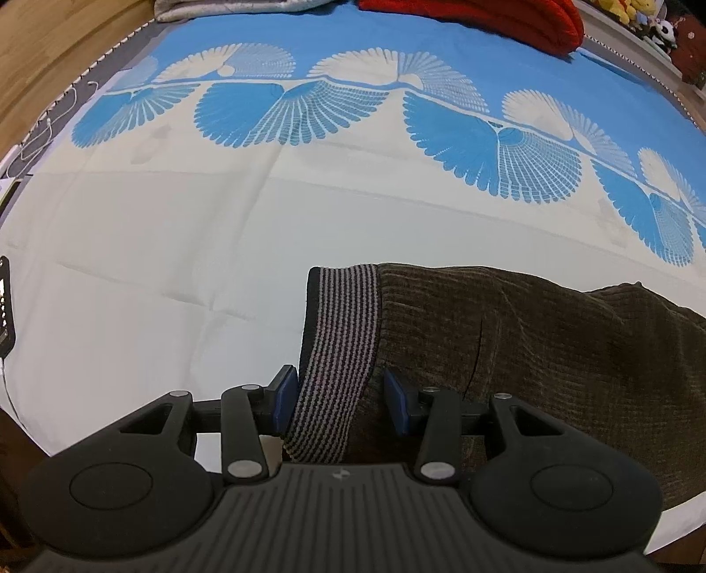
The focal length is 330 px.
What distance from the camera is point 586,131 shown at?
1.277 feet

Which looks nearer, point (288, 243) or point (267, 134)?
point (288, 243)

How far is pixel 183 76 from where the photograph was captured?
42.3cm

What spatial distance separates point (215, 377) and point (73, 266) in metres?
0.23

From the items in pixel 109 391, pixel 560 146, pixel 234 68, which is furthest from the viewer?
pixel 234 68

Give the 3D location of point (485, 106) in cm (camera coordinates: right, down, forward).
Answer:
(20.7, -27.7, 38.7)

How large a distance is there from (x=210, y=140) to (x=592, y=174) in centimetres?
52.5

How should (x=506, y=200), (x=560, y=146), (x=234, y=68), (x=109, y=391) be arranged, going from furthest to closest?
(x=234, y=68) > (x=560, y=146) > (x=506, y=200) > (x=109, y=391)

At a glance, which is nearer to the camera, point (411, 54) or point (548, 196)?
point (548, 196)

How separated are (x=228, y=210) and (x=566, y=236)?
36.4cm

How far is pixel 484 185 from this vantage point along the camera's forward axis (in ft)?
1.06

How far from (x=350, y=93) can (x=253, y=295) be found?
31.1cm

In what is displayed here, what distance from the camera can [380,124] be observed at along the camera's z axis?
13.96 inches

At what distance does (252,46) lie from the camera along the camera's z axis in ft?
1.50

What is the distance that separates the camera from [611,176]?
1.145 ft

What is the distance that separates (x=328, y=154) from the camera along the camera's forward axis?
13.05 inches

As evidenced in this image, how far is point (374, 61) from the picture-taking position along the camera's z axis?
42.7 cm

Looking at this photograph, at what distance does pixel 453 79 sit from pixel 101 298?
56.2 centimetres

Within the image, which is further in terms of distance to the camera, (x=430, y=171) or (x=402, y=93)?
(x=402, y=93)

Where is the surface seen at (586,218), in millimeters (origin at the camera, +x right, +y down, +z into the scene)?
(299, -94, 313)

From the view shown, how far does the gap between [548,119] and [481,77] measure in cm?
13.3

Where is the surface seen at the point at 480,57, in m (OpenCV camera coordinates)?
(0.260, -0.457, 0.461)

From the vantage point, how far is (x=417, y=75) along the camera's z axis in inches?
16.20
